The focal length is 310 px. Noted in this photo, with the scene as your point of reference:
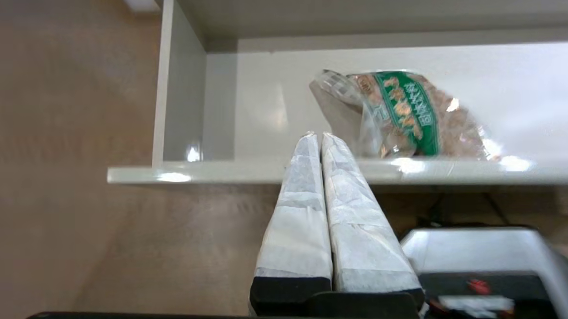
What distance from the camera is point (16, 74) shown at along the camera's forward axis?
114.2 centimetres

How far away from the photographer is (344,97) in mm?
506

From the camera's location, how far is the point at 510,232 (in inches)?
25.28

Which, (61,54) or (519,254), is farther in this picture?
(61,54)

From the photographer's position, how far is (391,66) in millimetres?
587

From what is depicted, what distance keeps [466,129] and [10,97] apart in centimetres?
143.0

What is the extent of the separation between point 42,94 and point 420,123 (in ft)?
4.114

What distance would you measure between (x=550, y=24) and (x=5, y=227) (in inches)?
61.83

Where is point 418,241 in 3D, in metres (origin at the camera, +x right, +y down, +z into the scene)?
(0.289, 0.176, 0.660)

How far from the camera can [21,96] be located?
1124 millimetres

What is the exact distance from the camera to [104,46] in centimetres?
112.5

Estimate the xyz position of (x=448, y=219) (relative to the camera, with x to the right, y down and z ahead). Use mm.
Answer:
(482, 176, 896)

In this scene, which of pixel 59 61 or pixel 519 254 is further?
pixel 59 61

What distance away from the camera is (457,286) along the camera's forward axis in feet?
2.094

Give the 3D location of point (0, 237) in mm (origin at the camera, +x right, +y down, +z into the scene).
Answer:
(-930, 258, 1040)

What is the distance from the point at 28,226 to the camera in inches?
40.74

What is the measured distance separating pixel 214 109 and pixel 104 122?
65.9 cm

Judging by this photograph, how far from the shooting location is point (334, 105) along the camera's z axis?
0.586 meters

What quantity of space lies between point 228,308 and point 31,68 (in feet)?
3.596

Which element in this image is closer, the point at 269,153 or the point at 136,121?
the point at 269,153

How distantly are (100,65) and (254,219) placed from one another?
77.7cm
